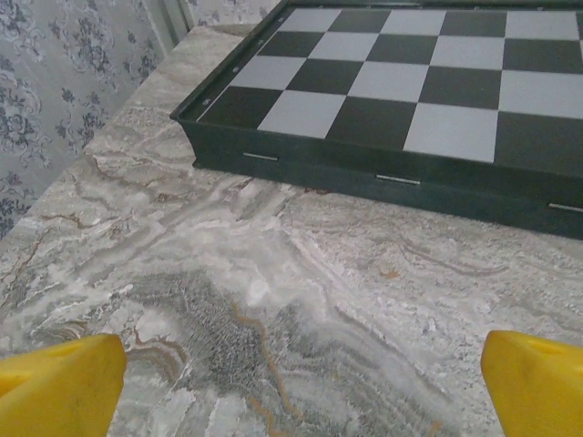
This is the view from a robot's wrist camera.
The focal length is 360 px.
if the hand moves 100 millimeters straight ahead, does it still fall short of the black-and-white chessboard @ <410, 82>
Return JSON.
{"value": true}
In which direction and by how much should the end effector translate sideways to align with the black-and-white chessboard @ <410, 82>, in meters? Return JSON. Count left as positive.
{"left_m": -0.063}
